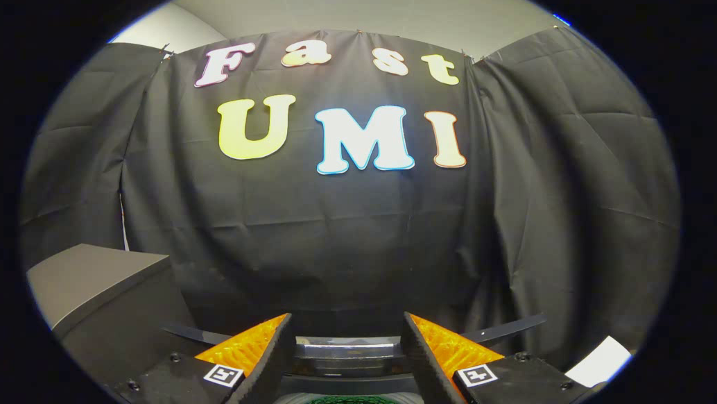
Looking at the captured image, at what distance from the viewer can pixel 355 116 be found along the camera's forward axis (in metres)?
0.848

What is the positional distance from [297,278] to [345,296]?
0.678ft

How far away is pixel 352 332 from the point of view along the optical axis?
82.1cm

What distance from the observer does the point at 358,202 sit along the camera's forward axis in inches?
32.78

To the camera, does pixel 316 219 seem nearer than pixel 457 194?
Yes

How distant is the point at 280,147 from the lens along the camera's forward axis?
82.4cm

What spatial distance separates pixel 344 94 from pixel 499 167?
0.721 meters

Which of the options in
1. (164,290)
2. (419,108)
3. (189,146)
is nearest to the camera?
(164,290)

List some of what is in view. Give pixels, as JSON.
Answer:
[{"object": "grey box-like cabinet", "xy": [100, 286]}, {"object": "small top-loading washing machine", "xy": [348, 369]}]

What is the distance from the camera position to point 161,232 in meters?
0.668

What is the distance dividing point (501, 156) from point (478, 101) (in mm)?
364

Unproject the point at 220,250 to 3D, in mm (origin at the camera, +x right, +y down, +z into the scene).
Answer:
(-545, 203, 755)

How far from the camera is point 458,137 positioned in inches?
35.70

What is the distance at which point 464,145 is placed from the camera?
0.911 metres

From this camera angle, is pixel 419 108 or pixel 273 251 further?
pixel 419 108

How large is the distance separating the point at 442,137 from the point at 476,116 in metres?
0.271

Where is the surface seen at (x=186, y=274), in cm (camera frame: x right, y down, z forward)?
(-72.7, 31.9, 70.3)

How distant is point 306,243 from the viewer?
2.637ft
